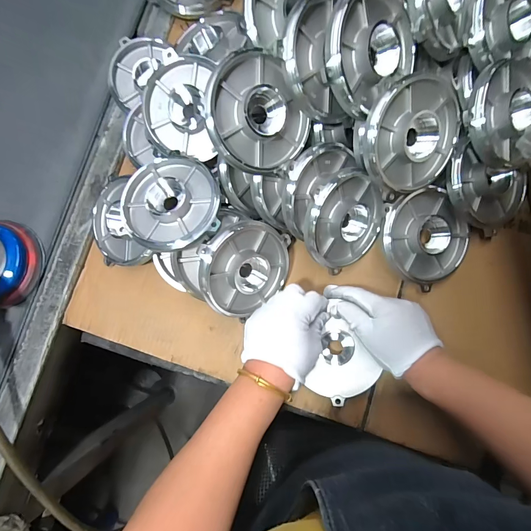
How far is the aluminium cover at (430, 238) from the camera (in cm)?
37.9
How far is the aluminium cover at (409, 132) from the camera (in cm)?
33.0
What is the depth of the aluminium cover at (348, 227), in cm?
36.5
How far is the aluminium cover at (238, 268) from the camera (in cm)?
37.0
